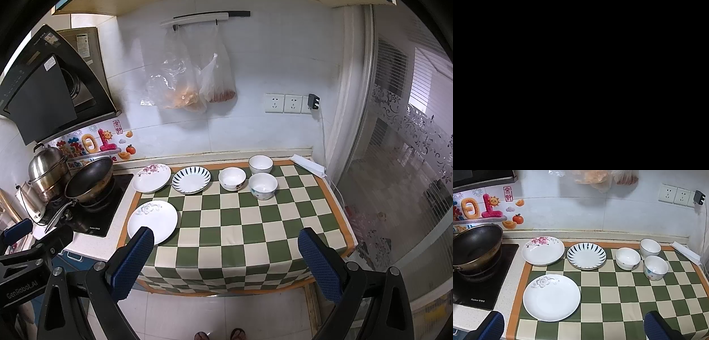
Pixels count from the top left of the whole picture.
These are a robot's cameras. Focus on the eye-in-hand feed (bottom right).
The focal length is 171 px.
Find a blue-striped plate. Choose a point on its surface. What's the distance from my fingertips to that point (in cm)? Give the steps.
Where the fingertips would meet: pixel (573, 305), depth ≈ 13.1 cm
Blue-striped plate: pixel (586, 255), depth ≈ 78.6 cm
Forward = object depth - fingertip depth = 78.6 - 13.1 = 65.5 cm
Right of the fingertips ≈ 6.2 cm
Down from the fingertips ≈ -6.1 cm
Distance = √(forward² + right² + down²) = √(65.5² + 6.2² + (-6.1)²) = 66.1 cm
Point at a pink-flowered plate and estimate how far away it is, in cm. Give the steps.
Location: (543, 250)
Edges: (522, 251), (564, 251)
Size in the image = 564 - 522 = 42 px
Real size ≈ 20.5 cm
Distance = focal length × real size / size in the image = 171 × 20.5 / 42 = 83.5 cm
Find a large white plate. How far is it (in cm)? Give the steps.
Location: (551, 297)
Edges: (523, 298), (580, 298)
Size in the image = 580 - 523 = 57 px
Real size ≈ 20.8 cm
Distance = focal length × real size / size in the image = 171 × 20.8 / 57 = 62.4 cm
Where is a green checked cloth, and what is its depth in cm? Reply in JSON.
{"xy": [627, 295], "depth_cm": 62.2}
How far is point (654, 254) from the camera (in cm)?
72.2
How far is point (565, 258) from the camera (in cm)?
77.3
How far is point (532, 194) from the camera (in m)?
0.733
